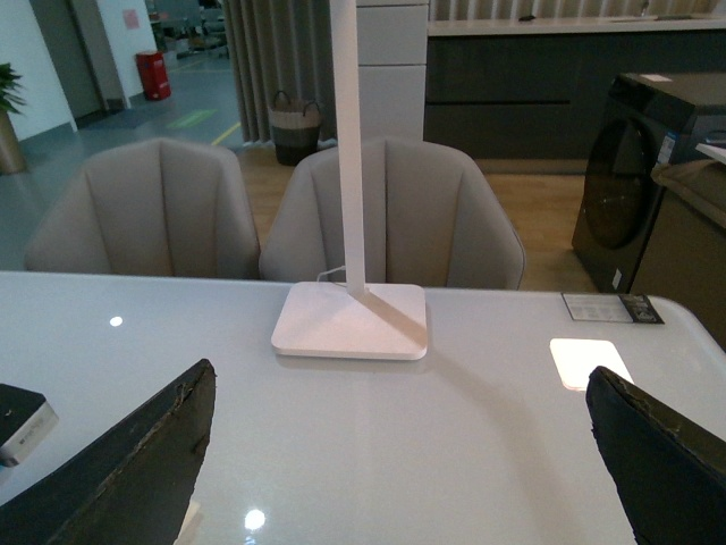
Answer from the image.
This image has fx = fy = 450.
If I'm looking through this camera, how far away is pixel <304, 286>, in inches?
31.3 in.
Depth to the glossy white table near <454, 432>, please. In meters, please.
0.547 m.
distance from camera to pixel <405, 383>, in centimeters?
61.5 cm.
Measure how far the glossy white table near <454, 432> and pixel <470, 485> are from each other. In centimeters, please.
7.1 cm.
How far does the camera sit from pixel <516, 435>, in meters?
0.540 m.
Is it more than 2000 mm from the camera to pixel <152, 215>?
No.
